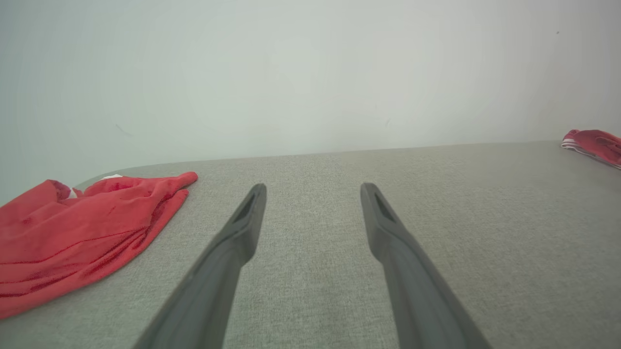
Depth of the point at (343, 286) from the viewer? 6.9in
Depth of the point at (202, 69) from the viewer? 17.5in
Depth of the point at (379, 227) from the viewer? 3.3in
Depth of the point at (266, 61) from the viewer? 17.8in
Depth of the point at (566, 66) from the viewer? 20.4in
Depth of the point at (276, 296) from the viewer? 6.7in
